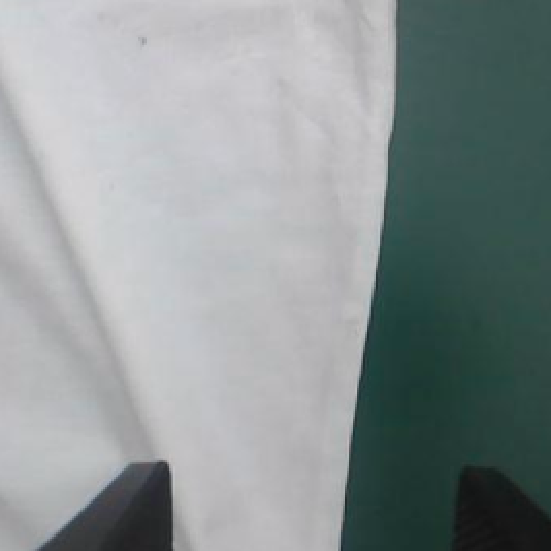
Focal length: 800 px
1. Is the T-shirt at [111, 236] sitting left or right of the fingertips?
Left
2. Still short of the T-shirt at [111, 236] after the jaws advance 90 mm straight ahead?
Yes
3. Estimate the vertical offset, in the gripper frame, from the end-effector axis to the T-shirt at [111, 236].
Up 3 mm
